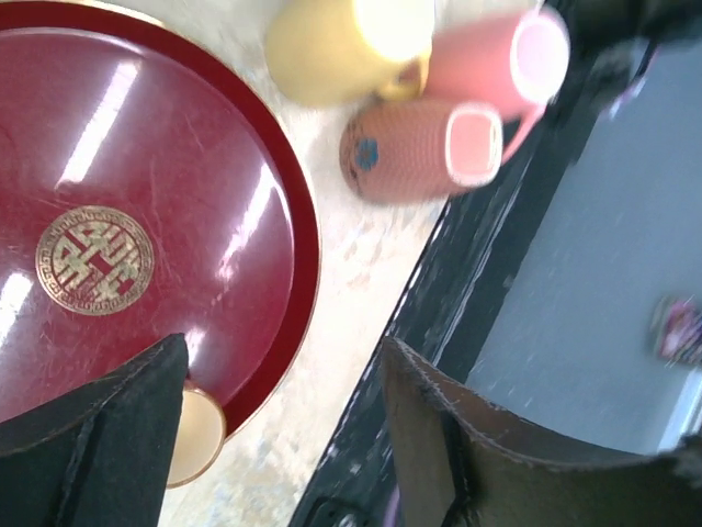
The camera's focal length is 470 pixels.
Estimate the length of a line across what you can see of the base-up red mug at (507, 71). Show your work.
Real size ≈ 9.4 cm
Edge pixels: (444, 31), (549, 99)
Size in the image = √((549 - 444)² + (99 - 31)²) = 125 px
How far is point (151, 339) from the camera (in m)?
0.325
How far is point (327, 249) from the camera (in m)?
0.381
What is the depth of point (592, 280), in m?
0.529
